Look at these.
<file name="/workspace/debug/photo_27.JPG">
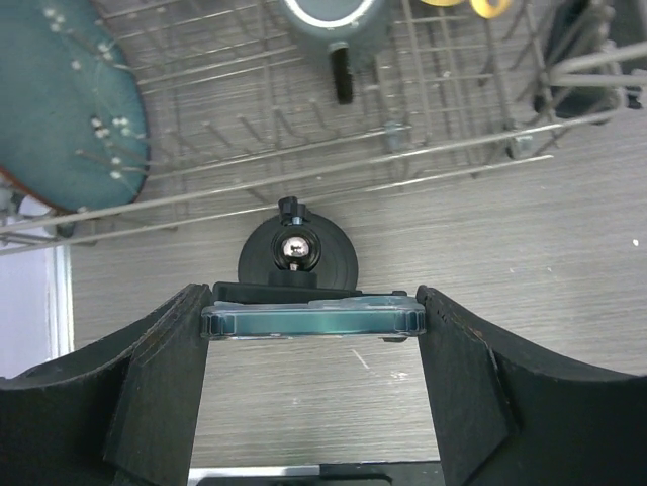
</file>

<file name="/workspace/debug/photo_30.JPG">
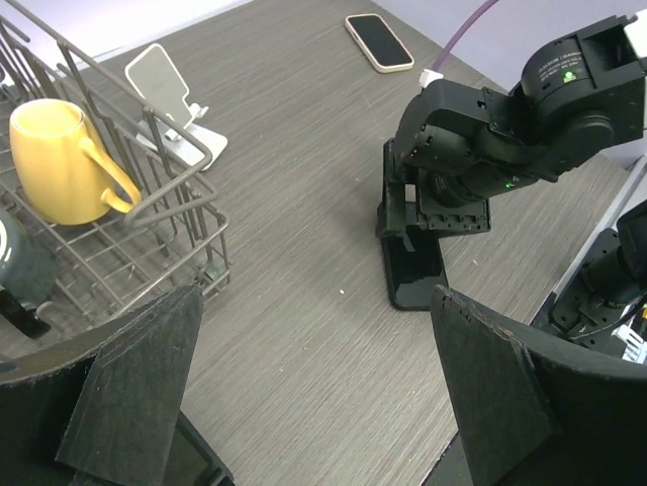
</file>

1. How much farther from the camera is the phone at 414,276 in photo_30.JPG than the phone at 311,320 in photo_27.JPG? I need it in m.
0.356 meters
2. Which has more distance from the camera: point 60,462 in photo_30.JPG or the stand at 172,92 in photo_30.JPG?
The stand at 172,92 in photo_30.JPG
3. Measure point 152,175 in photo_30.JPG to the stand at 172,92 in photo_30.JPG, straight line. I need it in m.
Roughly 0.106 meters
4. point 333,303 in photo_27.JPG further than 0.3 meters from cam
No
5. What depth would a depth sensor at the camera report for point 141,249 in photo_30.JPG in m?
Roughly 0.455 meters
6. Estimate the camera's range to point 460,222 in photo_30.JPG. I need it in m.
Roughly 0.427 meters
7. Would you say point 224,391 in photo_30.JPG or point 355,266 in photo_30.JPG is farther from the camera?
Point 355,266 in photo_30.JPG
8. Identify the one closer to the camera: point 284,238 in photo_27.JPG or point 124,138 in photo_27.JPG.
Point 284,238 in photo_27.JPG
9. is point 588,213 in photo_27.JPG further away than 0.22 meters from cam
Yes
